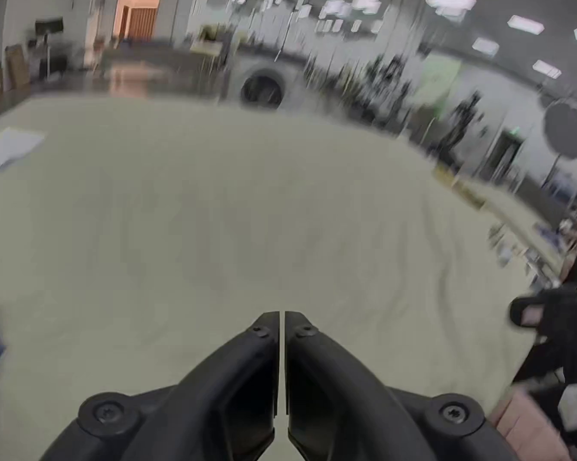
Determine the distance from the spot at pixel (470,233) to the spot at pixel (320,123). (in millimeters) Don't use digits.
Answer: seven hundred seventy millimetres
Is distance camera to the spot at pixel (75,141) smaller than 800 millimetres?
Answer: yes
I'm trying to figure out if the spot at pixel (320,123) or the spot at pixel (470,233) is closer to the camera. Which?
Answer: the spot at pixel (470,233)
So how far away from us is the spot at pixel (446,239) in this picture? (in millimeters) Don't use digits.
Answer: five hundred forty-eight millimetres
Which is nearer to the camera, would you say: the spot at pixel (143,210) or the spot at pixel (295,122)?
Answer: the spot at pixel (143,210)
